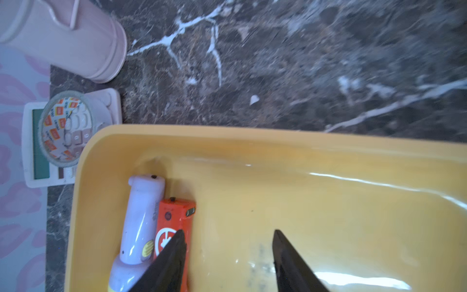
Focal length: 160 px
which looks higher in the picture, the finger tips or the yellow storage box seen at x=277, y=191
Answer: the yellow storage box seen at x=277, y=191
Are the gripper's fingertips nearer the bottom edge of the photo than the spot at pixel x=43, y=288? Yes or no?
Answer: no
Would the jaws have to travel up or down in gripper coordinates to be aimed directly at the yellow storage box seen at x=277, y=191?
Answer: down
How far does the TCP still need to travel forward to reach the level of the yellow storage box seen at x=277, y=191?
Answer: 6.6 cm
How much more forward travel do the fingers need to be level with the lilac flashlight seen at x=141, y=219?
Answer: 6.4 cm
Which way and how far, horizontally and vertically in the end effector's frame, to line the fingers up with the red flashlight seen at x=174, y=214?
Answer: left by 5.7 cm / down by 5.1 cm
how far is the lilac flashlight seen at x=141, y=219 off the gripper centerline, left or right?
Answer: left by 9.6 cm
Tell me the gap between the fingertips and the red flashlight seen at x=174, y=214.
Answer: 9.7 cm
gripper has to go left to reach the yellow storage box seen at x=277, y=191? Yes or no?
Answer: no
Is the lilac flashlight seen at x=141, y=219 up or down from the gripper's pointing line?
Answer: down
